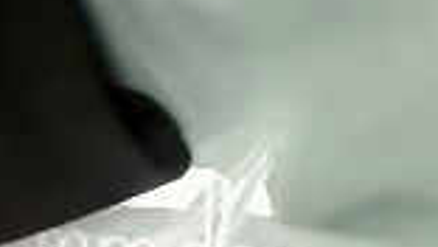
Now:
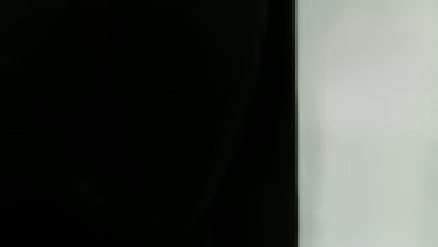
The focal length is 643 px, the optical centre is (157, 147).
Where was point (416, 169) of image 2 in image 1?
out of view
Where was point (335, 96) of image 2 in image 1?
out of view
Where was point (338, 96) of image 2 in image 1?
out of view
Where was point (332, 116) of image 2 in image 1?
out of view
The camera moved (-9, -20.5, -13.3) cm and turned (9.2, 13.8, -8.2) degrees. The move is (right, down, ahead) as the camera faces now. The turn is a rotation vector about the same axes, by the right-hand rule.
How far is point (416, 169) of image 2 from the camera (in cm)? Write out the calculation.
Match in image 1: out of view, so can't triangulate
Estimated depth ≈ 21.0 cm
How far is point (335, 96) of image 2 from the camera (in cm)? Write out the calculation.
Match in image 1: out of view, so can't triangulate
Estimated depth ≈ 21.2 cm
